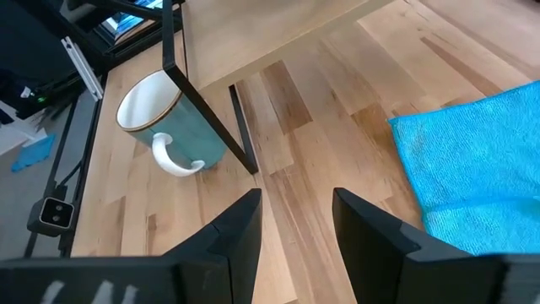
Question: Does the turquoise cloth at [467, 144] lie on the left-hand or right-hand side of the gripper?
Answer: right

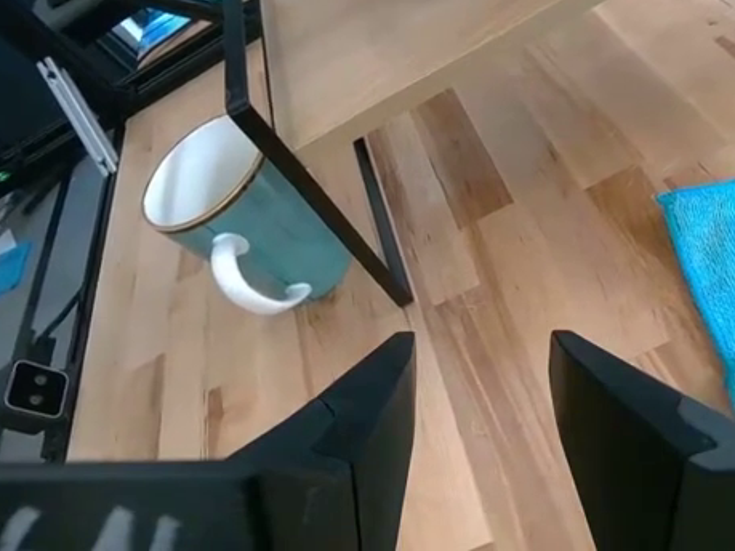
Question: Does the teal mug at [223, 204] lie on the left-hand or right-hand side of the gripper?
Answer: left

